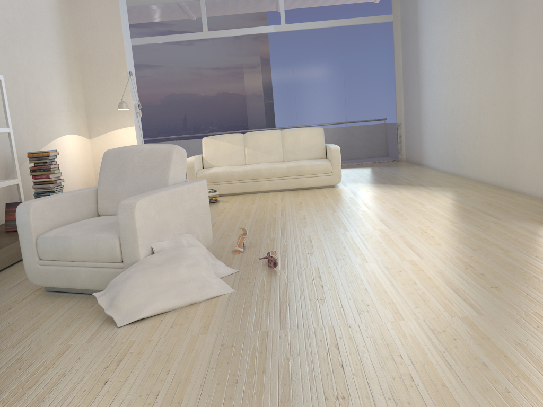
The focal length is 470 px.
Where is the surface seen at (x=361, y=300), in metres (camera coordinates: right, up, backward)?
(0.46, -0.49, -2.39)

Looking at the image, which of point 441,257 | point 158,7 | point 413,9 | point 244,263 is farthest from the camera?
point 158,7

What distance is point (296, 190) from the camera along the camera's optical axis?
6.59 meters

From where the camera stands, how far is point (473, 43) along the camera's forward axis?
5.84 m

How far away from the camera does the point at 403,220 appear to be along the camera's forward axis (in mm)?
4127

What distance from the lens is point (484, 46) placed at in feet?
18.2

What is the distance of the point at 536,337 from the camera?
1857mm

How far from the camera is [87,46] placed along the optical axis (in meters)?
6.88

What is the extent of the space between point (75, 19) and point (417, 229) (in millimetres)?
5803

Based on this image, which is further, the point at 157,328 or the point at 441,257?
the point at 441,257

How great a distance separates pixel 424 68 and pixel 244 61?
349 cm

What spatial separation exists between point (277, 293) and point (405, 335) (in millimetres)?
815

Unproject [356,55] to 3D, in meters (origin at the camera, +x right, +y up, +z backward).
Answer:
(1.68, 2.93, -9.31)

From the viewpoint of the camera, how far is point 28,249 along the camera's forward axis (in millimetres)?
2926

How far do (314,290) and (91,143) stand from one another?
18.3 ft

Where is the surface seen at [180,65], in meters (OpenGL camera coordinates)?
(-2.78, 4.22, -14.36)

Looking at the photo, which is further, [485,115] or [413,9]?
[413,9]

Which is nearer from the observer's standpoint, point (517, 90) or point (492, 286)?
point (492, 286)

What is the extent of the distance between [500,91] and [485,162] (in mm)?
924

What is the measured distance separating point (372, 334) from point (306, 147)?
523 cm

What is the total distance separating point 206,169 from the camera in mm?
6811

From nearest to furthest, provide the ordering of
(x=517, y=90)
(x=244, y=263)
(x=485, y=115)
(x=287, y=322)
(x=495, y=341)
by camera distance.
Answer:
(x=495, y=341), (x=287, y=322), (x=244, y=263), (x=517, y=90), (x=485, y=115)

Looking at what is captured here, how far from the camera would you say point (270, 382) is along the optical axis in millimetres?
1691
